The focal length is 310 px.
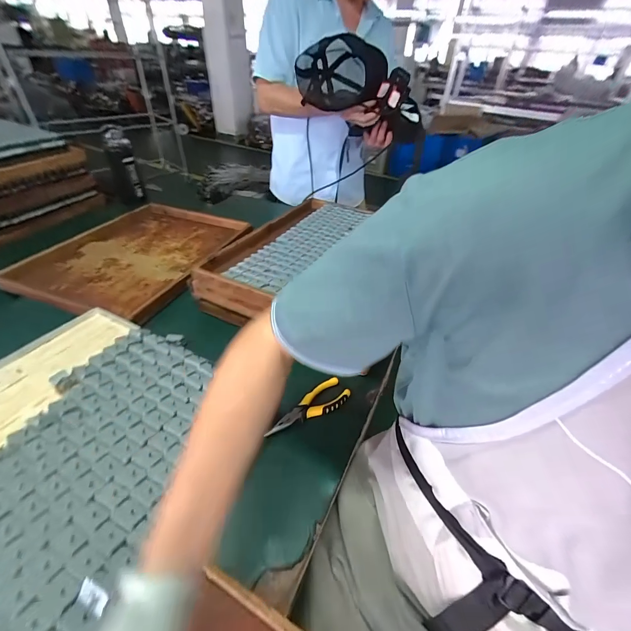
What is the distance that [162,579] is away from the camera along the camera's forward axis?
212 mm

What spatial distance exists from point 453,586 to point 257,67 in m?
1.21

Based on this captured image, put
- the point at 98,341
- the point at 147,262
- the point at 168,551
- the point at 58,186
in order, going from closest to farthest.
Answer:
the point at 168,551 → the point at 98,341 → the point at 147,262 → the point at 58,186

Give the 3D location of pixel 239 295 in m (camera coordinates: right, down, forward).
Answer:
(-0.142, -0.038, 0.581)

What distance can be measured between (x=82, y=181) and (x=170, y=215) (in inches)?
11.37

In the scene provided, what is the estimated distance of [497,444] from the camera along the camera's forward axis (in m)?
0.21

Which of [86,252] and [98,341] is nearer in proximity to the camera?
[98,341]

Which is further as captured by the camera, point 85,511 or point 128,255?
point 128,255

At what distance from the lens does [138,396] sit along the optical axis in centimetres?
44.2

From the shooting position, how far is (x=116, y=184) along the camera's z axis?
1.33 m

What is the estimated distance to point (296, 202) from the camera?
1.18m

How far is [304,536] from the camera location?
1.317 ft

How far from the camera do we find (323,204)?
0.92 m

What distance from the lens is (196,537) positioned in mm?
235

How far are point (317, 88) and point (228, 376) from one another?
92.6 centimetres

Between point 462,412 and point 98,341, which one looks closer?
point 462,412

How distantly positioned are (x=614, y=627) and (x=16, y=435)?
0.60 metres

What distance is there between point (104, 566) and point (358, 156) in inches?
47.91

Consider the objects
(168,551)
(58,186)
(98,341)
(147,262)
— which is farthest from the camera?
(58,186)

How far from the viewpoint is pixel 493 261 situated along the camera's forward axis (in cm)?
16.6

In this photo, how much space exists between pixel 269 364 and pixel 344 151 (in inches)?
38.24

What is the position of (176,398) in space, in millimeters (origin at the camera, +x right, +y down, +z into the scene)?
(-199, 119, 445)

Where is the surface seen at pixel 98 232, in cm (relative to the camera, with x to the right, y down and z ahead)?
(-61.0, -23.4, 87.4)
